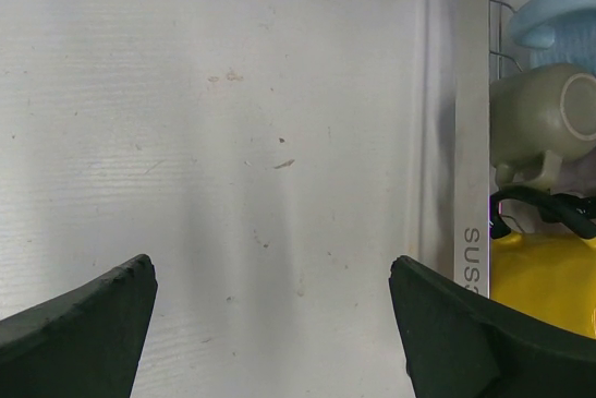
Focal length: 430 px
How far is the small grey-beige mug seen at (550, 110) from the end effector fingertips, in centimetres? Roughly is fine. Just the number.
20
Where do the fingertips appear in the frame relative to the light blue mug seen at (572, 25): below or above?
Below
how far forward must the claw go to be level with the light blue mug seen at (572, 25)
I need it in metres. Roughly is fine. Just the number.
0.18
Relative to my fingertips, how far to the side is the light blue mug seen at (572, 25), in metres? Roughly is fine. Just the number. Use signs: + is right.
0.19
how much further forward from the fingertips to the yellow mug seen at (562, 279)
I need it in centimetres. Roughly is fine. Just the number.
3
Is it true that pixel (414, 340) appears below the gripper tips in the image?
Yep
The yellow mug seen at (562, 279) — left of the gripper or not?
Nope
